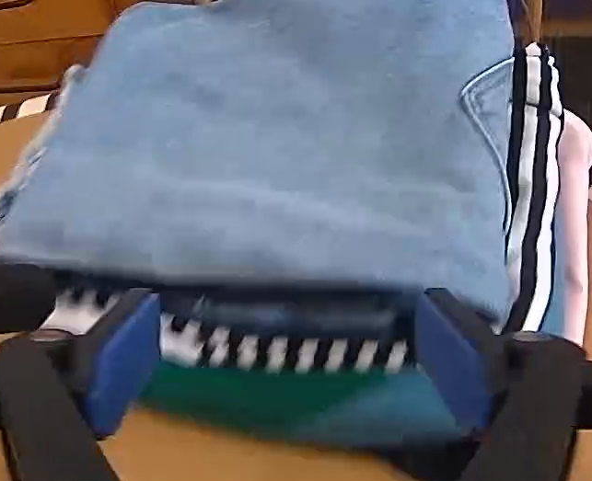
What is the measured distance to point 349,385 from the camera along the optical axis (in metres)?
0.236

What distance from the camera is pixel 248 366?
247 mm

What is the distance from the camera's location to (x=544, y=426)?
0.242 feet

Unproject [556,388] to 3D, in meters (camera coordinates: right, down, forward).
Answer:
(0.033, 0.019, 0.082)

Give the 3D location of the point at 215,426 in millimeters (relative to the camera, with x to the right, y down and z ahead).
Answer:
(-34, 82, 292)

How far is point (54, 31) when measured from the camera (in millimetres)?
940

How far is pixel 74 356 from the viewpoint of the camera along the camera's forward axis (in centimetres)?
9.3

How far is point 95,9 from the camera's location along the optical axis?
0.901 meters

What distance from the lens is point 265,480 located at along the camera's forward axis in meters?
0.270

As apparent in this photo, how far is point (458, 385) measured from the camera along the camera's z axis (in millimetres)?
102

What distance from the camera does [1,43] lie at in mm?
970

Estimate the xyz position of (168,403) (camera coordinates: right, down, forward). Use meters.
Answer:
(-0.053, 0.070, 0.285)
